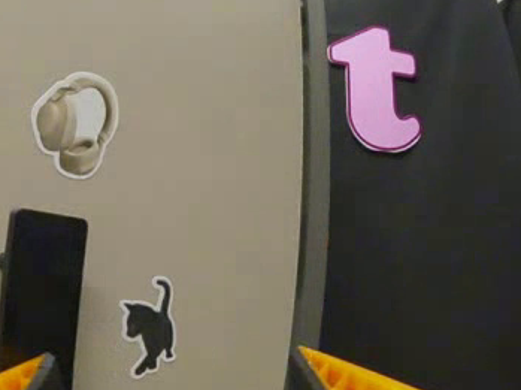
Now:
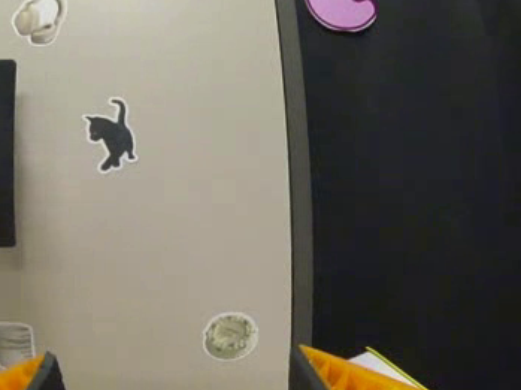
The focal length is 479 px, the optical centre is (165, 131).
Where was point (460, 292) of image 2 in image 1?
out of view
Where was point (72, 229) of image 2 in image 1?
hidden
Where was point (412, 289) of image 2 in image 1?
out of view
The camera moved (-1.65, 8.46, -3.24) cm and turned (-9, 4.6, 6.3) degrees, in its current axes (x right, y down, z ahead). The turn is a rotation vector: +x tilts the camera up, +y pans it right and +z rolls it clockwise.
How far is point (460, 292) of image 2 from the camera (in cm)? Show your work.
In image 1: out of view, so can't triangulate
Depth by eye ≈ 73.0 cm
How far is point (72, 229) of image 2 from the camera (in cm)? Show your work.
In image 1: hidden, so can't triangulate
Depth by eye ≈ 33.8 cm
